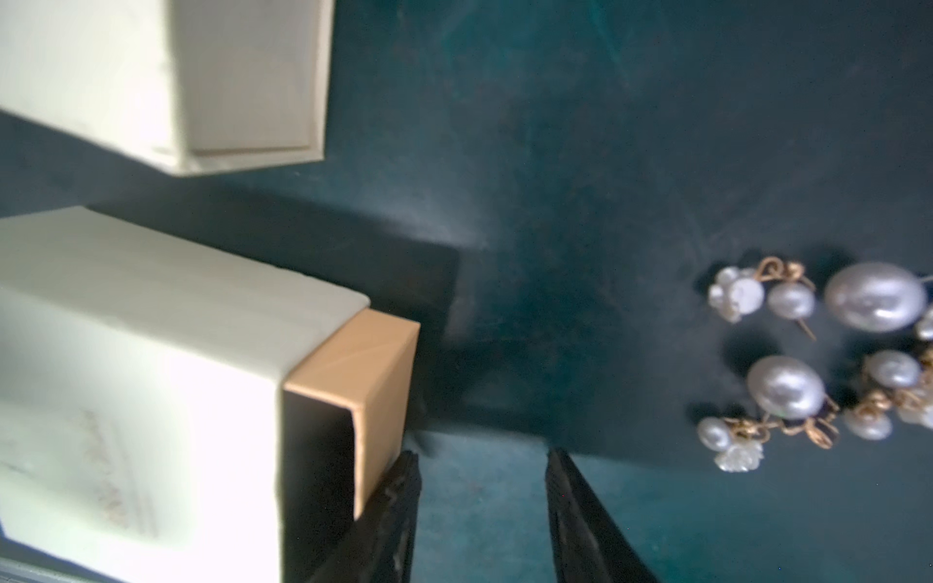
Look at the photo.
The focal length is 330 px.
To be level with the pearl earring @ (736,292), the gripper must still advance 0.6 cm.
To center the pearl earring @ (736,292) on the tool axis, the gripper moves 6.2 cm right and 5.3 cm up.
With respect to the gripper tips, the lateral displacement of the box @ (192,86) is 4.2 cm left.
